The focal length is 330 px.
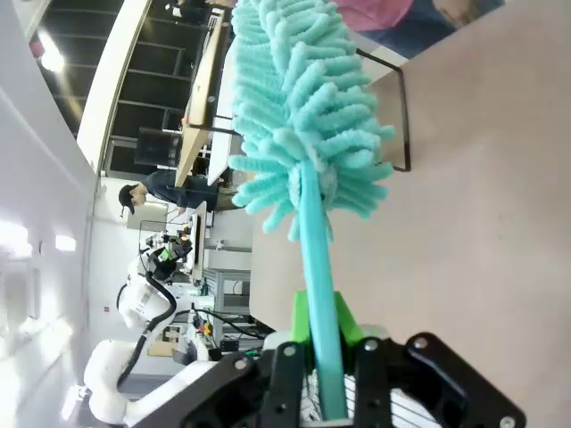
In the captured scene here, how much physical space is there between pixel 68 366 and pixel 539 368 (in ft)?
17.554

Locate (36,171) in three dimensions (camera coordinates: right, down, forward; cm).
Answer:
(-254.5, -53.4, 271.7)

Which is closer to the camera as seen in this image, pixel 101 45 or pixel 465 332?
pixel 465 332

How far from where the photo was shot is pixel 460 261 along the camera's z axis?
1.305ft

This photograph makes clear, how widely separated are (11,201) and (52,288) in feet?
5.477

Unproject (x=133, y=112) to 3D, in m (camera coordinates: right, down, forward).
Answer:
(-2.744, -2.078, 5.501)

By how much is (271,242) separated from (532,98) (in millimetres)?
842

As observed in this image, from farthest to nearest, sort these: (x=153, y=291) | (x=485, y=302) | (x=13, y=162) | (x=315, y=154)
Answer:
1. (x=13, y=162)
2. (x=153, y=291)
3. (x=485, y=302)
4. (x=315, y=154)

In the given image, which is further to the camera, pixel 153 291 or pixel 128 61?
pixel 128 61

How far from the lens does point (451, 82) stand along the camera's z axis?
1.383 feet

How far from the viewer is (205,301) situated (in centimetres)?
248.6

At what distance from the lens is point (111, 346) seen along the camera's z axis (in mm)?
907

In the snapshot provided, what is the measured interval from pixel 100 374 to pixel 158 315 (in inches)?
11.04

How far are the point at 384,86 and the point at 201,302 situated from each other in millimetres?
2260

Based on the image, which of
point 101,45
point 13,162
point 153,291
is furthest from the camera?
point 101,45

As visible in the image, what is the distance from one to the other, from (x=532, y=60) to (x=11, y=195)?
3.326 m

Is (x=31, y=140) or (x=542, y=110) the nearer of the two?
(x=542, y=110)

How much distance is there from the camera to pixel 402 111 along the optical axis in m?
0.531

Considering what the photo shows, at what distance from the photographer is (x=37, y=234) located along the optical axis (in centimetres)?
292.9

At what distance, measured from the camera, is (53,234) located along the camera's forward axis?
136.30 inches

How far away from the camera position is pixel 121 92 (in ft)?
17.632

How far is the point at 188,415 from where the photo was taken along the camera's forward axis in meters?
0.078

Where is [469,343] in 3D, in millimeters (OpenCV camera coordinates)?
(256, 162, 361)
